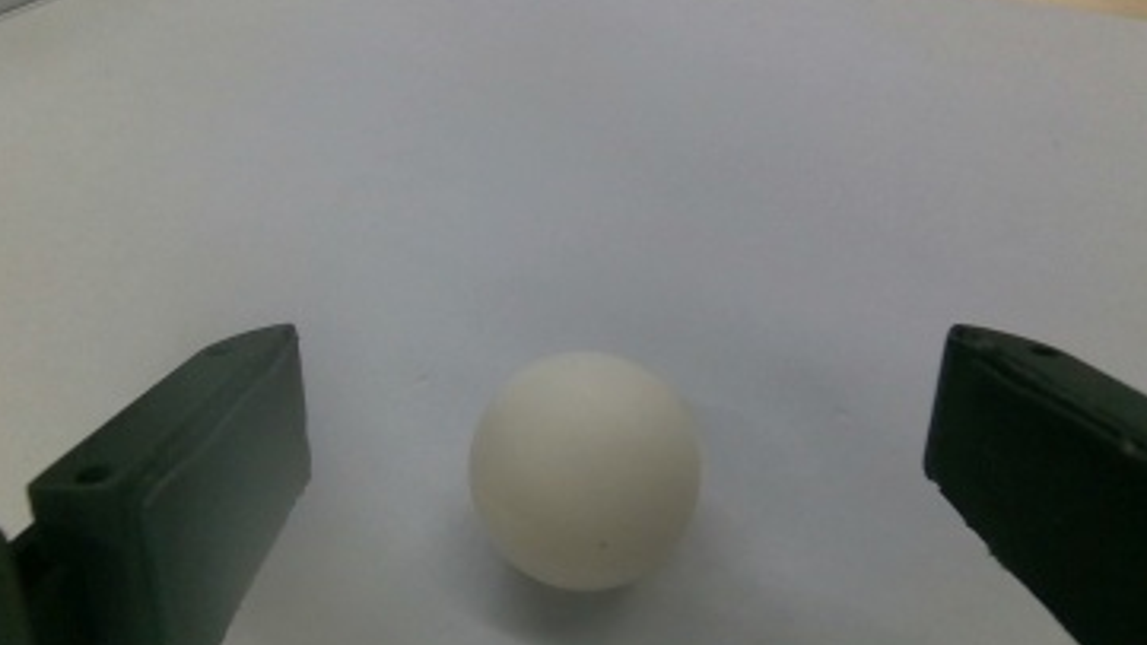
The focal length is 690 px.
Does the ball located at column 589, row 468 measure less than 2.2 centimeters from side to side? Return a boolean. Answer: False
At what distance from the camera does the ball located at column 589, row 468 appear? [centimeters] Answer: 10.7
